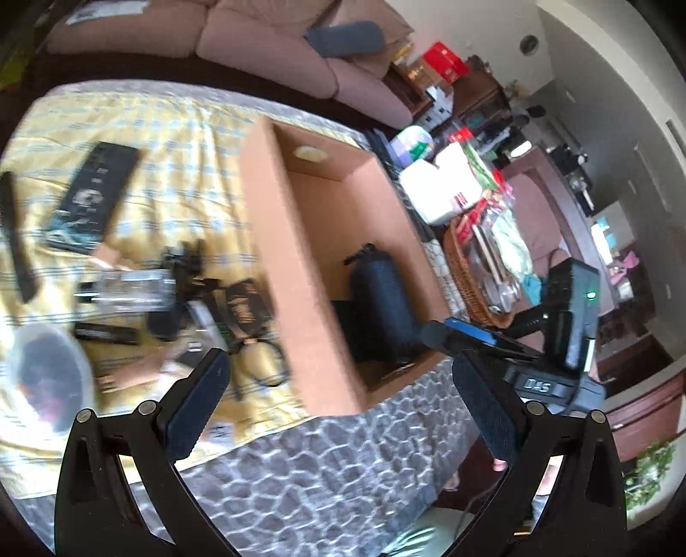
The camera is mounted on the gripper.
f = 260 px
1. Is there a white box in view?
Yep
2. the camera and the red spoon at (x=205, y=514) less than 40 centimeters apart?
Not visible
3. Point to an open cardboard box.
(x=274, y=240)
